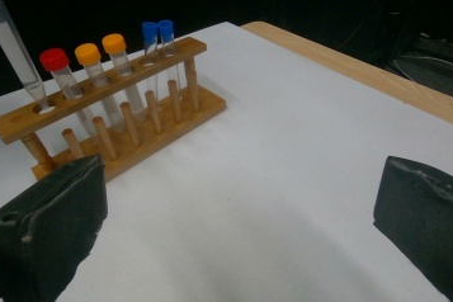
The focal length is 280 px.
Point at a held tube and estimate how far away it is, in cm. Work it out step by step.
Location: (10, 46)
Endpoints: (6, 55), (24, 45)
Apparent size = sqrt((24 - 6)^2 + (55 - 45)^2) = 21 px
Actual size: about 1.6 cm
Depth = focal length * actual size / apparent size = 280 * 1.6 / 21 = 21.3 cm
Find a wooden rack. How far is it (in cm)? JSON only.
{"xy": [133, 133], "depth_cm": 30.6}
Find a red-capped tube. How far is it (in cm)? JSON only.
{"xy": [56, 60], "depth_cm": 23.6}
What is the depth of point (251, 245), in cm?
24.2
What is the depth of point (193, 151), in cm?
33.0
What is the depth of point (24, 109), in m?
0.26
